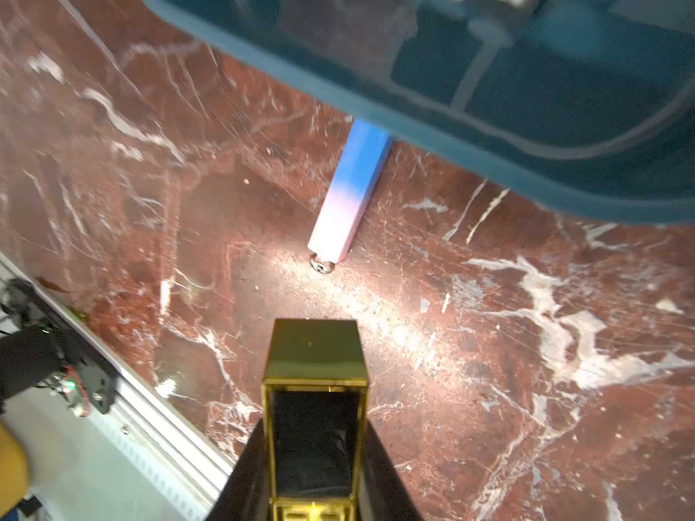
The vector from pixel [215, 442] to the gold lipstick at [314, 356] has a length of 28 centimeters.
Seen from the camera, pixel [215, 442] lies at a depth of 27 centimeters.
Going straight from pixel [286, 229] to pixel [107, 75] covers 19 centimeters.
The distance separating pixel [217, 412] and pixel [408, 59] is roughly 29 centimeters.
Measured from the camera, pixel [217, 412] is 26 centimeters away.
From the lens, the gold lipstick at [314, 356] is about 7 centimeters away.
